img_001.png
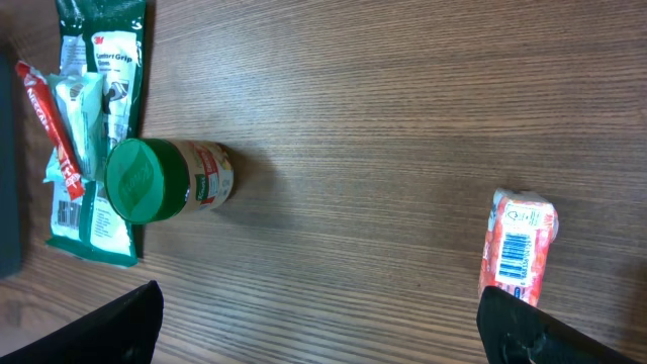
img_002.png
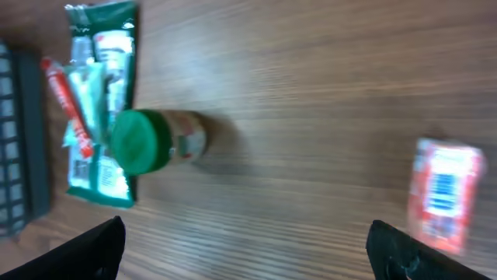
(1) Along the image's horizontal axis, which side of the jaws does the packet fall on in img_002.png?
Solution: Right.
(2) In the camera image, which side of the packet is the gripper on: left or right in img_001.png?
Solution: Left.
